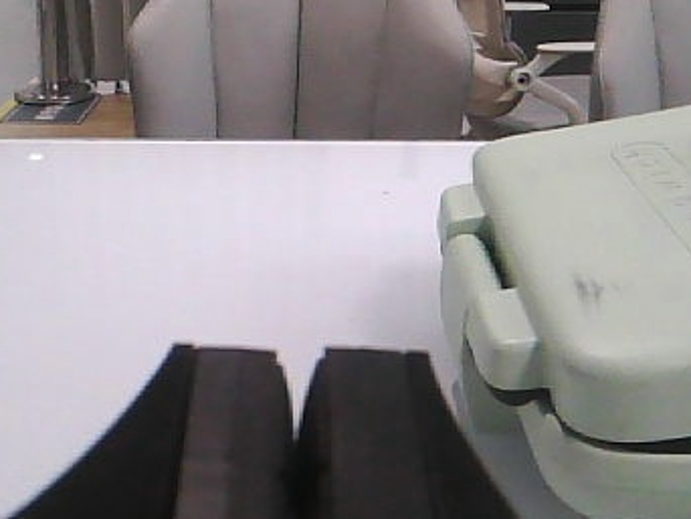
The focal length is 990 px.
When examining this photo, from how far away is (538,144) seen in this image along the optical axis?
1.810 ft

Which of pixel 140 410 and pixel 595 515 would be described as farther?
pixel 595 515

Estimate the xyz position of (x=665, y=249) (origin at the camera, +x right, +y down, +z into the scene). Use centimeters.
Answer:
(13.3, -0.5, 42.0)

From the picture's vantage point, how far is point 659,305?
384 mm

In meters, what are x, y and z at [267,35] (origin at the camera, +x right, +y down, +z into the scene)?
(-0.116, -0.334, 1.454)

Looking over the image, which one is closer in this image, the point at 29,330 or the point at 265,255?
the point at 29,330

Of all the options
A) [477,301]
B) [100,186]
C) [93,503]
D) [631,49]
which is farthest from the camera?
[631,49]

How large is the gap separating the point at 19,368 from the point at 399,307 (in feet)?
0.733

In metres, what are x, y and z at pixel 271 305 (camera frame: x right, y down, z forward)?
(-0.045, 0.028, 0.603)

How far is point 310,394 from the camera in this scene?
4.20 inches

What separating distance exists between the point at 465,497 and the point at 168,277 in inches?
22.17

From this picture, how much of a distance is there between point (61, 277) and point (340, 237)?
0.643 feet

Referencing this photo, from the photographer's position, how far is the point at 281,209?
0.761m

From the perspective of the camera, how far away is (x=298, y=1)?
1.458 m

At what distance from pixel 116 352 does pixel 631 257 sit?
280 millimetres

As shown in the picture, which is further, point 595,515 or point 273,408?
point 595,515

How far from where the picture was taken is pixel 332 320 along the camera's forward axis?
0.588 m

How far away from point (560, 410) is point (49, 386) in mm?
267

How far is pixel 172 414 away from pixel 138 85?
133.4cm

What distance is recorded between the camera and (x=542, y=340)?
389 millimetres

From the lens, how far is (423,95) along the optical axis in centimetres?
141.1

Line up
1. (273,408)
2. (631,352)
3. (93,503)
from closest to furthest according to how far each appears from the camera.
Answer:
(93,503) < (273,408) < (631,352)

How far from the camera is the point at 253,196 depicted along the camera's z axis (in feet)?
2.569
